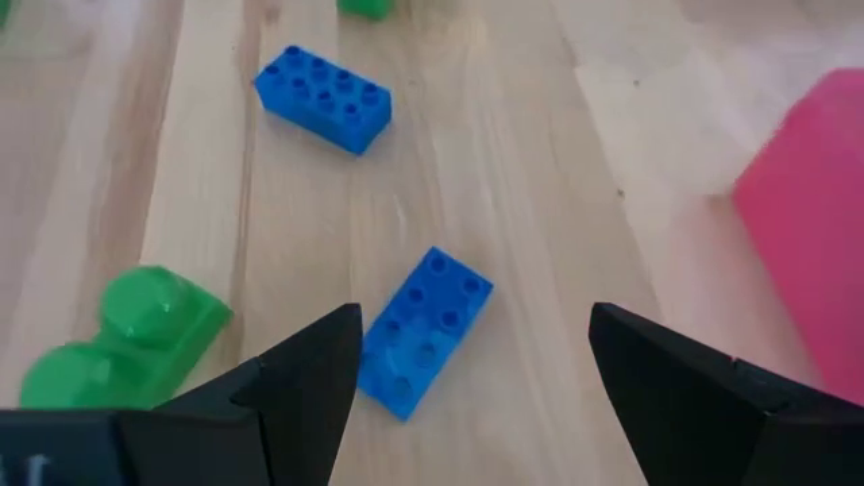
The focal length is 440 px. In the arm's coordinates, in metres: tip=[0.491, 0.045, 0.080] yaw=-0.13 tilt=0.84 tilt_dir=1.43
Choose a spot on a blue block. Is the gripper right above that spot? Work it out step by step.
Blue block: pixel (425, 331)
Spot straight below the gripper: (457, 379)
Error right in the image: about -0.013 m
Error up in the image: about 0.013 m
Image right, in the arm's axes = (cos(yaw), sin(yaw)) = (cos(-0.13), sin(-0.13)) = (0.992, -0.130)
Image up, in the arm's axes = (-sin(yaw), cos(yaw)) = (0.130, 0.992)
Move = error right * image right + error up * image up = -0.013 * (0.992, -0.130) + 0.013 * (0.130, 0.992) = (-0.011, 0.015) m
New position = tip + move = (0.491, 0.045) + (-0.011, 0.015) = (0.480, 0.060) m
Distance to move = sqrt((-0.011)^2 + 0.015^2) = 0.019 m
Lined up (within 0.02 m)? 0.019 < 0.02, so yes
